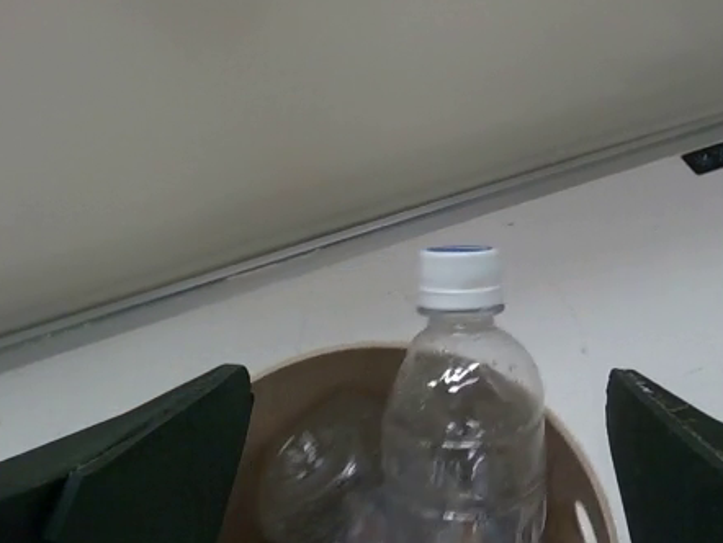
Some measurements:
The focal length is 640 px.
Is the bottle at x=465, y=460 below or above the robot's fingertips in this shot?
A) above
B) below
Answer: B
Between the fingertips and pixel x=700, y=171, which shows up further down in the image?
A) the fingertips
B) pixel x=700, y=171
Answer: A
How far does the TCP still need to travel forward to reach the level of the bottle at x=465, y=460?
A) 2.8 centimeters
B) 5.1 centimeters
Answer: A
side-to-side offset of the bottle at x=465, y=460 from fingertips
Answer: right 1.2 centimeters
